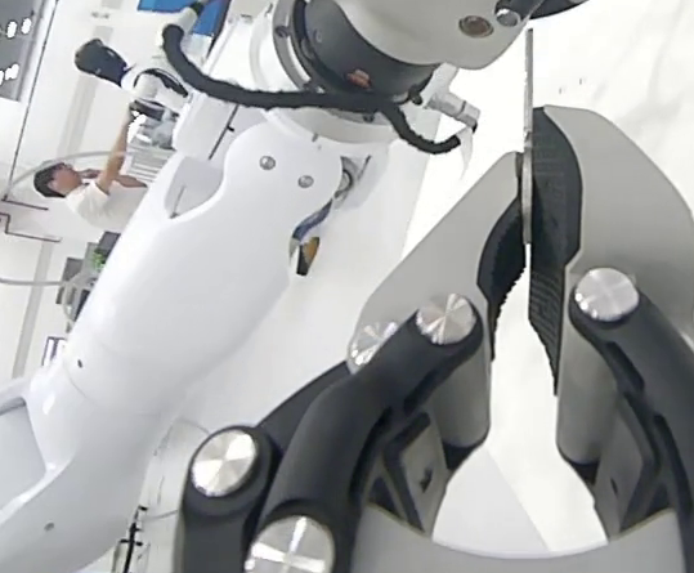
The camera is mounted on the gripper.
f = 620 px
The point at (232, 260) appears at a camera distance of 35 cm.
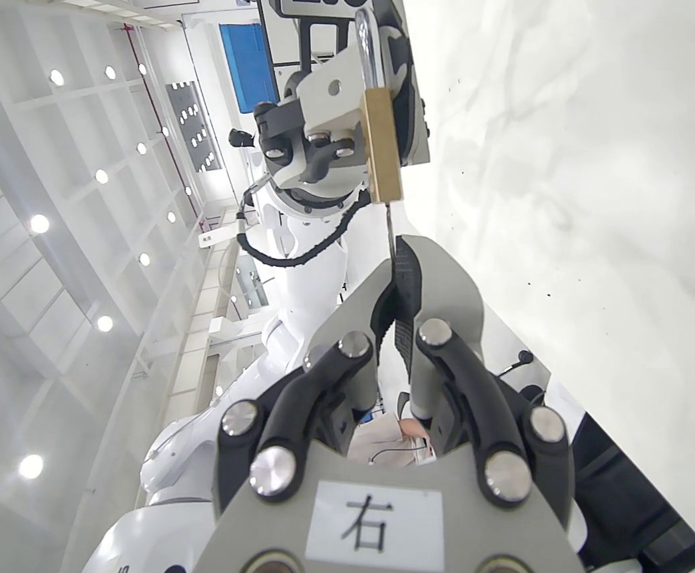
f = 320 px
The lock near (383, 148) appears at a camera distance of 11 cm.
